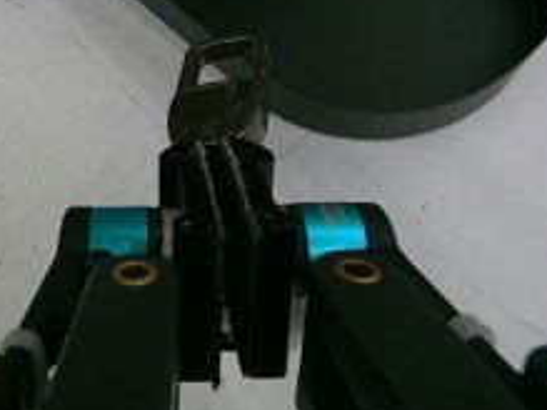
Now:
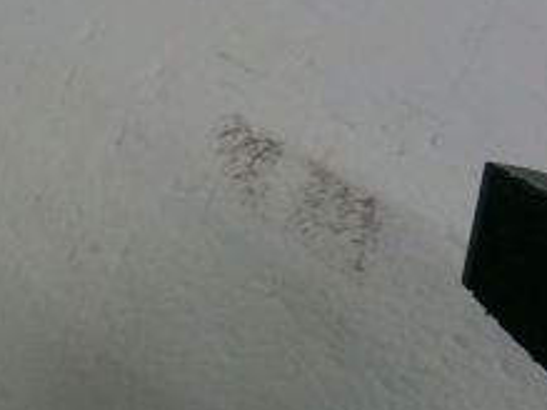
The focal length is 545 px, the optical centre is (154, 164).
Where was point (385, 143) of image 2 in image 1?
out of view
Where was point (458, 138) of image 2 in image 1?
out of view
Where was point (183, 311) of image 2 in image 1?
out of view
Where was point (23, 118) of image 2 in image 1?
out of view
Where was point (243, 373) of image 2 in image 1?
out of view
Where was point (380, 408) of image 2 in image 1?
out of view
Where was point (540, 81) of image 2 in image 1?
out of view
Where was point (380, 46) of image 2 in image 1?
out of view
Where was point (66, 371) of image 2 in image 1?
out of view
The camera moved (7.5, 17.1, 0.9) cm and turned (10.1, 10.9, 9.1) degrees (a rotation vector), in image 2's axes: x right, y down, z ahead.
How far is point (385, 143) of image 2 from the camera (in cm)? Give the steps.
In image 1: out of view, so can't triangulate
Depth by eye ≈ 14.9 cm
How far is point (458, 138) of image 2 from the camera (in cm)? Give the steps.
In image 1: out of view, so can't triangulate
Depth by eye ≈ 14.9 cm
